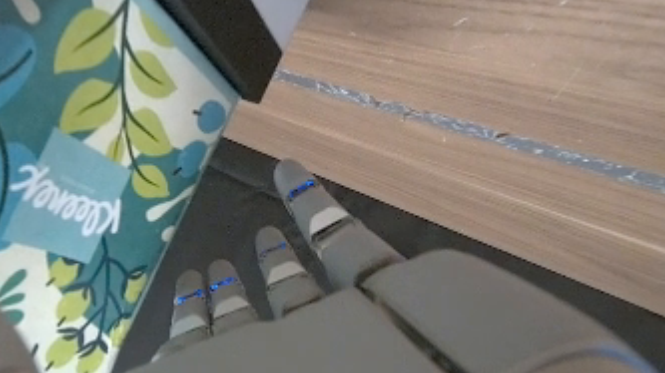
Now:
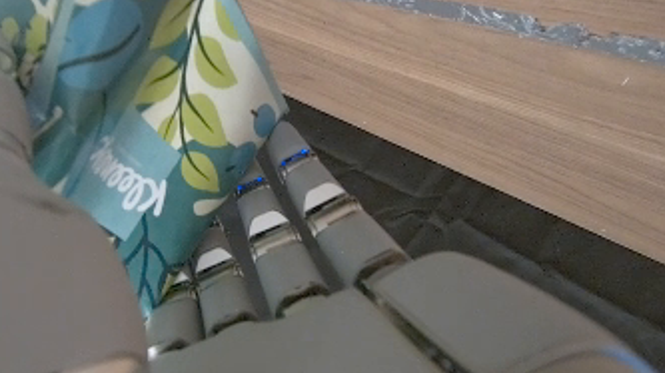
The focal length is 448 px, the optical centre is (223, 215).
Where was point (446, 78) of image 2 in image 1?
[318, 125]
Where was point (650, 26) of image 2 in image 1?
[447, 110]
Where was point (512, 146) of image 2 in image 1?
[380, 173]
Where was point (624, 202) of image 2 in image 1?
[467, 213]
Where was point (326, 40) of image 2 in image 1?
hidden
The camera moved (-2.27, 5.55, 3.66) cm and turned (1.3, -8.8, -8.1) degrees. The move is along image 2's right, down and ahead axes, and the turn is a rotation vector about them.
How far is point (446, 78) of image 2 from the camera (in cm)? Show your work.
Same point in image 1: (318, 125)
Lens distortion: small, but non-square pixels can throw off triangulation
Depth by eye ≈ 38.5 cm
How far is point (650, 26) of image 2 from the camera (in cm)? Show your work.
Same point in image 1: (447, 110)
Lens distortion: small, but non-square pixels can throw off triangulation
Depth by eye ≈ 22.6 cm
